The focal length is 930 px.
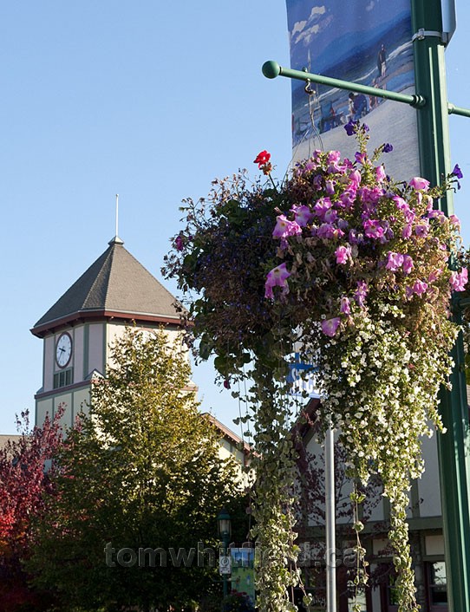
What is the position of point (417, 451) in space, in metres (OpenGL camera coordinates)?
(0.96, -0.76, -4.88)

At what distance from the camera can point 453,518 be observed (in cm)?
497

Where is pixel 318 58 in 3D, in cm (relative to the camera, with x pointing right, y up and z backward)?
(58, 172, -645)

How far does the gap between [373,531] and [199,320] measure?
17193 mm

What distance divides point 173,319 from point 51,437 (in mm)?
18260

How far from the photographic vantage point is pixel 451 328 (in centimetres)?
497

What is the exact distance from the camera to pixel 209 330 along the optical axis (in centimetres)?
520

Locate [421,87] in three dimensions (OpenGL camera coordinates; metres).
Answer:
(1.10, 1.28, -5.46)

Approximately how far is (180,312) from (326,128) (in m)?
1.64

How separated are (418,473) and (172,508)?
17.5 metres

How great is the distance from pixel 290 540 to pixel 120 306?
42584mm

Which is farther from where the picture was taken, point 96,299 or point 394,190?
point 96,299

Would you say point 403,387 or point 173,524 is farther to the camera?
point 173,524

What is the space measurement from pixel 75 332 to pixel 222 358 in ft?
142

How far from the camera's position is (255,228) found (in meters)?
4.91

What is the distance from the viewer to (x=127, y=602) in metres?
20.8

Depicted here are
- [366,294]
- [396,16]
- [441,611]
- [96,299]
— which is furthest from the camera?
[96,299]

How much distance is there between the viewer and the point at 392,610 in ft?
72.3

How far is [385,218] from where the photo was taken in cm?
473

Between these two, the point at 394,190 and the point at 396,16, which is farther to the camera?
the point at 396,16

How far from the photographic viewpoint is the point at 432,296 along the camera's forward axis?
4836 millimetres

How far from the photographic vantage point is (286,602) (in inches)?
194

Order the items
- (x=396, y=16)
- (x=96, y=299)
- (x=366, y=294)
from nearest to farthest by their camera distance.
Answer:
(x=366, y=294)
(x=396, y=16)
(x=96, y=299)
